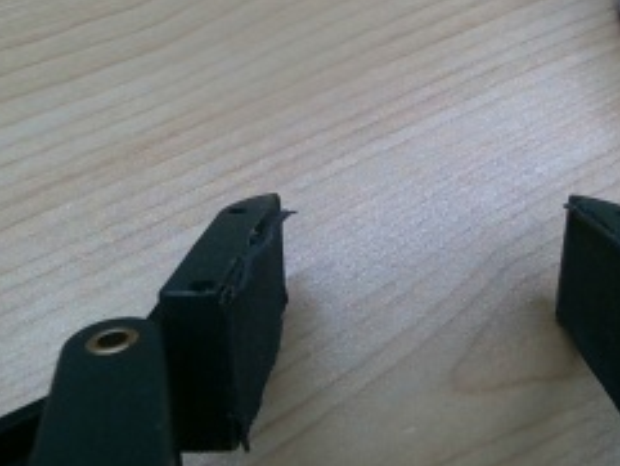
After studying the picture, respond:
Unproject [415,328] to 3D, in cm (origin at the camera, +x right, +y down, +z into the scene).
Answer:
(2.0, 1.8, 10.7)

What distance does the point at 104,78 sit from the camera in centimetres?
14.4

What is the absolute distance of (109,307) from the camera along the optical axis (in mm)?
115

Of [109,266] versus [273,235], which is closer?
[273,235]

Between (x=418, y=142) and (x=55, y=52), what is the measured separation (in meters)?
0.097

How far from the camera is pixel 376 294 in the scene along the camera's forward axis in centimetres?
11.1

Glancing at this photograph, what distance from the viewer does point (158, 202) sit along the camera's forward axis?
0.126 metres

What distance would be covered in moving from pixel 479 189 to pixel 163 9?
100mm

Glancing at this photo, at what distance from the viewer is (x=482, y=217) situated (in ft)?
0.382

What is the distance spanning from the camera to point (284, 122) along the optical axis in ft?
0.436

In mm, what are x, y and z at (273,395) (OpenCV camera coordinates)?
(-6, 29, 104)

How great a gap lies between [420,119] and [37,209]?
88 mm

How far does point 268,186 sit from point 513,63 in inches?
2.75

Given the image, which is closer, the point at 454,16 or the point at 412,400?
the point at 412,400

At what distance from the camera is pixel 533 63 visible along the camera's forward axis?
0.135 meters

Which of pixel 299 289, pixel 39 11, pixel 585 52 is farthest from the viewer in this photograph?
pixel 39 11

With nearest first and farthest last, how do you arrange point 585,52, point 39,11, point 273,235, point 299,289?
point 273,235, point 299,289, point 585,52, point 39,11

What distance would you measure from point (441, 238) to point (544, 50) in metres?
0.063

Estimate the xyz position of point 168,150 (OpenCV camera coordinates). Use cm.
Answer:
(-3.2, -1.9, 13.2)

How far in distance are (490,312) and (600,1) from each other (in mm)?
99

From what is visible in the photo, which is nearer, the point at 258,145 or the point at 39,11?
the point at 258,145

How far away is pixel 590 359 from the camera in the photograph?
0.287 feet

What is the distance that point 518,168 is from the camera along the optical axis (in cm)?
12.1
